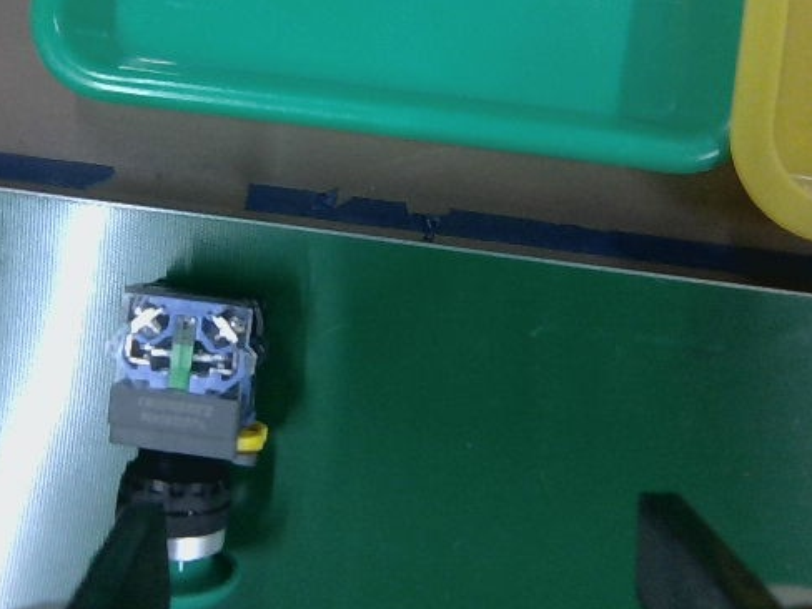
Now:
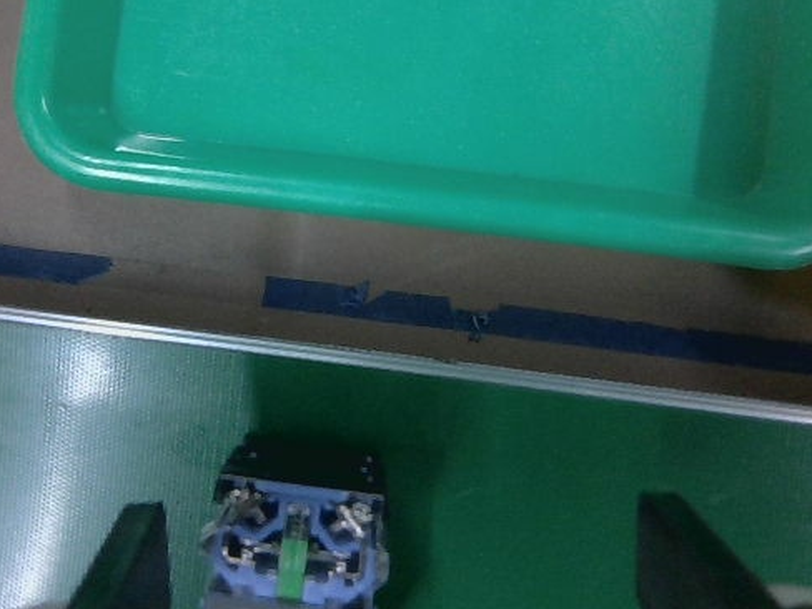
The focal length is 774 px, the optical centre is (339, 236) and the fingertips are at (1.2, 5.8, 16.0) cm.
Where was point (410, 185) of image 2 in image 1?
[372, 101]
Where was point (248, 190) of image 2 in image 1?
[234, 103]
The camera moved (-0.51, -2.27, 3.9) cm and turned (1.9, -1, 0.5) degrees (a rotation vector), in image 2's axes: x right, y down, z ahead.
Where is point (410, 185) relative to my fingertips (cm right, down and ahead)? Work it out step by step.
In image 1: (372, 101)
Lens distortion: small
Corrected for the turn = (372, 101) rotated by (-1.9, 1, -0.5) degrees = (384, 127)
Disparity in y = 127 - 185 = -58 px
Pixels from centre = 127 - 236 = -109 px
Depth = (focal length * move down - pixels from centre * move ahead) / disparity = (774 * (-2.27) - (-109) * 3.9) / (-58) = (-1756.98 - (-425.1)) / (-58) = -1331.88 / (-58) = 23.0 cm
Right of the camera = (x - centre x) * depth / focal length = (410 - 339) * 23.0 / 774 = 2.1 cm
Down from the camera = (y - centre y) * depth / focal length = (185 - 236) * 23.0 / 774 = -1.5 cm
Offset = (right, down, depth) - fingertips = (2.1, -1.5, 23.0) - (1.2, 5.8, 16.0) = (0.9, -7.3, 7.0) cm
Between the fingers? no
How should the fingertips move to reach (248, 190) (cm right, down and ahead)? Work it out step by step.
In image 1: (234, 103)
Lens distortion: small
Corrected for the turn = (234, 103) rotated by (-1.9, 1, -0.5) degrees = (247, 130)
Disparity in y = 130 - 190 = -60 px
Pixels from centre = 130 - 236 = -106 px
Depth = (focal length * move down - pixels from centre * move ahead) / disparity = (774 * (-2.27) - (-106) * 3.9) / (-60) = (-1756.98 - (-413.4)) / (-60) = -1343.58 / (-60) = 22.4 cm
Right of the camera = (x - centre x) * depth / focal length = (248 - 339) * 22.4 / 774 = -2.6 cm
Down from the camera = (y - centre y) * depth / focal length = (190 - 236) * 22.4 / 774 = -1.3 cm
Offset = (right, down, depth) - fingertips = (-2.6, -1.3, 22.4) - (1.2, 5.8, 16.0) = (-3.8, -7.1, 6.4) cm
Between the fingers? no
